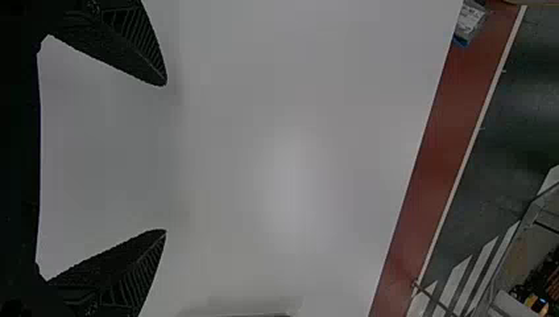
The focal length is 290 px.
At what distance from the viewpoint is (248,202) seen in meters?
0.30

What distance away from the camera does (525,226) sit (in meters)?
5.29

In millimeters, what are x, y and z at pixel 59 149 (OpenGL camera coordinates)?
(-149, 5, -191)

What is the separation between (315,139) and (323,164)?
40mm

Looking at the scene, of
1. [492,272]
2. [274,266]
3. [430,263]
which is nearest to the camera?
[274,266]

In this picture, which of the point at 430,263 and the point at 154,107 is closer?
the point at 154,107

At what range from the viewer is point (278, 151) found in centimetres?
30.1

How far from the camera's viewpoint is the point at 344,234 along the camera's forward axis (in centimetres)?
43.6

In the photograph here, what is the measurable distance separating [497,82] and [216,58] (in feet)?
9.75

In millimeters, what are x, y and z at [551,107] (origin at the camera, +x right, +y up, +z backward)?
(3477, 634, -3616)

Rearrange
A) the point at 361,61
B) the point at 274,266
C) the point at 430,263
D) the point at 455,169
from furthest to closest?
1. the point at 430,263
2. the point at 455,169
3. the point at 274,266
4. the point at 361,61

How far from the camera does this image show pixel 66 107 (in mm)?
184

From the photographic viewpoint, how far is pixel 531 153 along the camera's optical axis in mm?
3882

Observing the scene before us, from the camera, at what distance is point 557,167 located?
5.16 meters

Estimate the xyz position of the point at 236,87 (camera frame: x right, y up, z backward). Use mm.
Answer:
(-37, 60, -246)

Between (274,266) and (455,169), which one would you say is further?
(455,169)

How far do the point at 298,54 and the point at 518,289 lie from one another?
8.55 m

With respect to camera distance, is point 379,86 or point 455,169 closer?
point 379,86

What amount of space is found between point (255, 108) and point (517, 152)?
14.441ft

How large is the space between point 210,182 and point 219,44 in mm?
123

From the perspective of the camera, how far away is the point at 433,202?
2.61 m

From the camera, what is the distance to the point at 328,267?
449 millimetres

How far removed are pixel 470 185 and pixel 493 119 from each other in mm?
723
